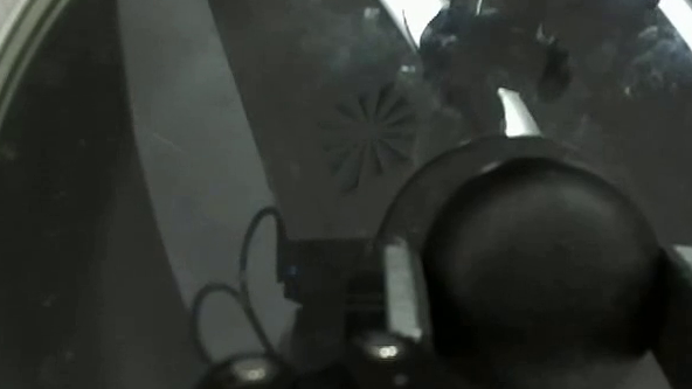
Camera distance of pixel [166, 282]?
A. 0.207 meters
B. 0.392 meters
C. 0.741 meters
A
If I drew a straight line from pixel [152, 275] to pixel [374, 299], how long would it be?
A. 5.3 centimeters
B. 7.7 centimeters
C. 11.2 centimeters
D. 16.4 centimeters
B
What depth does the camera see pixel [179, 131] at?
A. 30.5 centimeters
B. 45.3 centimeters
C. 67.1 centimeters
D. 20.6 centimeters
D
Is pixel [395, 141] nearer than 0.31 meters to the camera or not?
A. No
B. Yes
B
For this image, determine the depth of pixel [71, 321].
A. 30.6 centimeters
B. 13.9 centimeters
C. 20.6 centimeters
C
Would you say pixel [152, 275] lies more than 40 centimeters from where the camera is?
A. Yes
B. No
B
